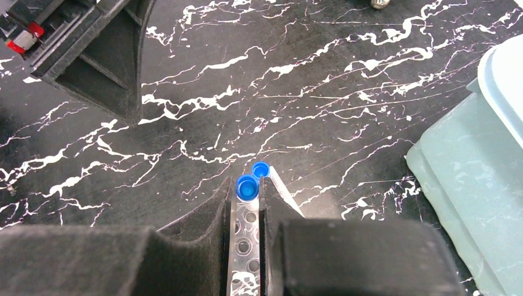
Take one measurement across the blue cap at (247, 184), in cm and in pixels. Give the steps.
Physical span: about 1.4 cm
Opposite edges: (247, 174), (247, 200)
Apparent span = 200 - 174 = 26 px
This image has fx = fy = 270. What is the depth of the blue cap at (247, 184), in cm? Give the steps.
Distance from the camera = focal length * physical span / apparent span = 270 * 1.4 / 26 = 14.5 cm
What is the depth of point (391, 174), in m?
0.279
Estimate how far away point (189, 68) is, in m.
0.314
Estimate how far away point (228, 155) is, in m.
0.279
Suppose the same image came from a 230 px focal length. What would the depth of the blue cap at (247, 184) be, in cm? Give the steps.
Distance from the camera = focal length * physical span / apparent span = 230 * 1.4 / 26 = 12.4 cm
